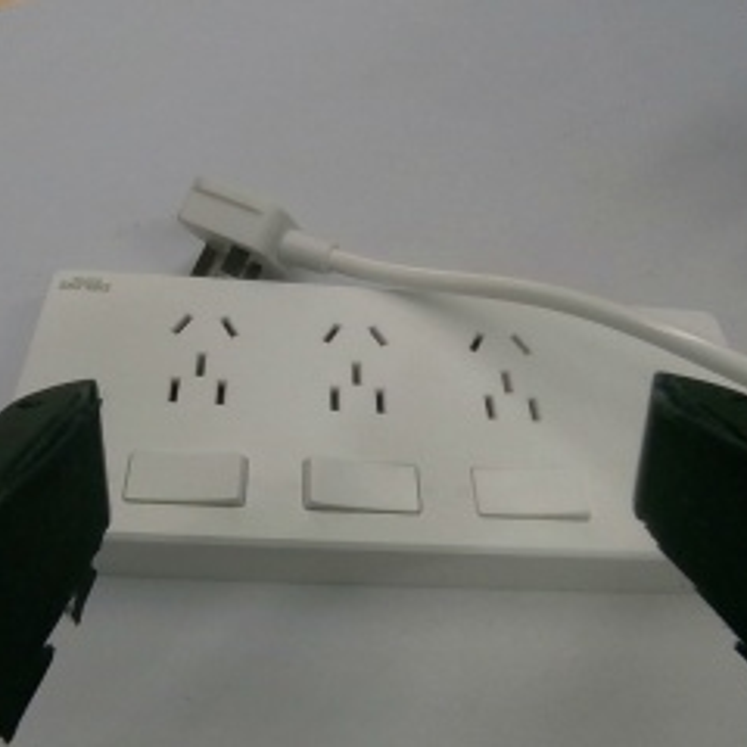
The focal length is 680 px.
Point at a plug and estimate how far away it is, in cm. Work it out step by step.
Location: (241, 222)
Edges: (183, 201), (329, 263)
Apparent size = √((329 - 183)² + (263 - 201)²) = 159 px
Real size ≈ 5.2 cm
Depth = focal length · real size / apparent size = 680 · 5.2 / 159 = 22.2 cm
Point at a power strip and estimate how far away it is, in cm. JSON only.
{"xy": [368, 437], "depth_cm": 18.0}
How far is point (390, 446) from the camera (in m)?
0.179
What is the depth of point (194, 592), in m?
0.176
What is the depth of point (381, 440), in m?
0.180
